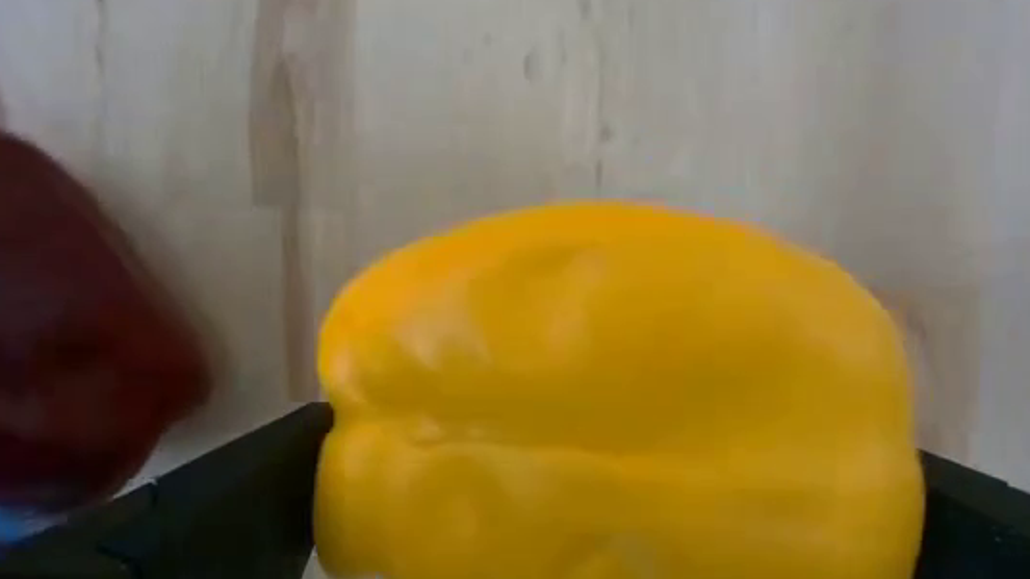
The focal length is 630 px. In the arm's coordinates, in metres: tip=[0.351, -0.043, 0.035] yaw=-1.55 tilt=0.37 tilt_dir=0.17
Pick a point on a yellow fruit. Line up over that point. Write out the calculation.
Yellow fruit: at (615, 433)
Where the gripper would land: (561, 431)
Gap right in the image ≈ 0.005 m
Gap up in the image ≈ 0.006 m
Image right, in the arm's axes = (cos(yaw), sin(yaw)) = (cos(-1.55), sin(-1.55)) = (0.021, -1.000)
Image up, in the arm's axes = (-sin(yaw), cos(yaw)) = (1.000, 0.021)
Move = gap right · image right + gap up · image up = 0.005 · (0.021, -1.000) + 0.006 · (1.000, 0.021) = (0.006, -0.005) m
Target = tip + move = (0.351, -0.043) + (0.006, -0.005) = (0.357, -0.048) m
Distance to move = √(0.006² + (-0.005)²) = 0.008 m
Already lined up (within 0.02 m)? 0.008 < 0.02, so yes
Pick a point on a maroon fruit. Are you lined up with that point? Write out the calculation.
Maroon fruit: at (18, 318)
Where the gripper would land: (561, 431)
Gap right in the image ≈ -0.085 m
Gap up in the image ≈ 0.020 m
Image right, in the arm's axes = (cos(yaw), sin(yaw)) = (cos(-1.55), sin(-1.55)) = (0.021, -1.000)
Image up, in the arm's axes = (-sin(yaw), cos(yaw)) = (1.000, 0.021)
Move = gap right · image right + gap up · image up = -0.085 · (0.021, -1.000) + 0.020 · (1.000, 0.021) = (0.018, 0.085) m
Target = tip + move = (0.351, -0.043) + (0.018, 0.085) = (0.369, 0.042) m
Distance to move = √(0.018² + 0.085²) = 0.087 m
Lined up (within 0.02 m)? 0.087 ≥ 0.02, so no
